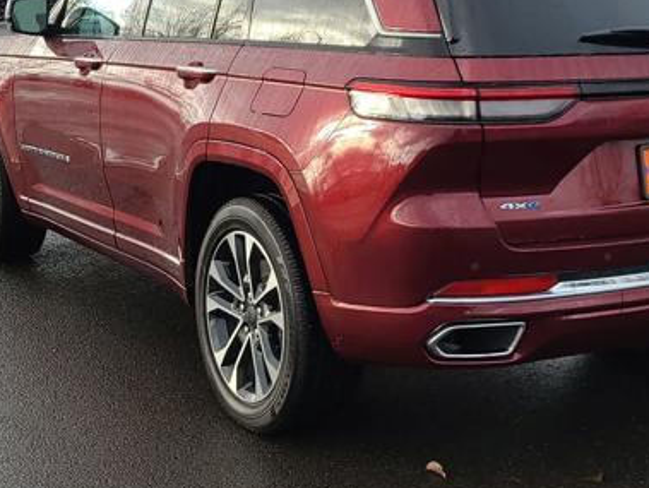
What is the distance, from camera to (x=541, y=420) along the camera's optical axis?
4.05 m

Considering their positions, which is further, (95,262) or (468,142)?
(95,262)

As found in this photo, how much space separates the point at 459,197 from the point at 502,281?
0.90ft

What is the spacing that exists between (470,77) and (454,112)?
104 millimetres

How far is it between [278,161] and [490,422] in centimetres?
127

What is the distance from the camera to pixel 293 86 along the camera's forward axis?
11.7 ft

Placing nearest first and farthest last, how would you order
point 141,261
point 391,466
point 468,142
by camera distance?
1. point 468,142
2. point 391,466
3. point 141,261

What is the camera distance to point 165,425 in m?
4.05

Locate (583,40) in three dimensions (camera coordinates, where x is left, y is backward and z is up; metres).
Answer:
(-0.76, -3.23, 0.60)

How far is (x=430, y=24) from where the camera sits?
3.18 meters

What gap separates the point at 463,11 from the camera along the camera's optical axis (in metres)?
3.18

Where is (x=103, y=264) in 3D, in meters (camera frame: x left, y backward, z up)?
(1.20, -6.24, -0.11)

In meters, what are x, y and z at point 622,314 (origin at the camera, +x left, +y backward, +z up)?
(-0.88, -3.30, -0.21)

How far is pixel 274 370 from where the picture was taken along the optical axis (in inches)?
151

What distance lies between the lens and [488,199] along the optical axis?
10.4ft

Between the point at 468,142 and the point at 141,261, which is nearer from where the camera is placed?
the point at 468,142

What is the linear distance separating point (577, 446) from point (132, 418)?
62.0 inches

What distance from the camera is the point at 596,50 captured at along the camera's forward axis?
3.24 meters

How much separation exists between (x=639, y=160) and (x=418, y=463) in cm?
124

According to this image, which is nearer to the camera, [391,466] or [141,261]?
[391,466]

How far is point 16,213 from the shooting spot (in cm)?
602

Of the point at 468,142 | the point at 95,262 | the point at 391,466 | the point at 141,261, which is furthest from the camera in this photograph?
the point at 95,262

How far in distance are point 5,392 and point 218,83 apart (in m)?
1.47
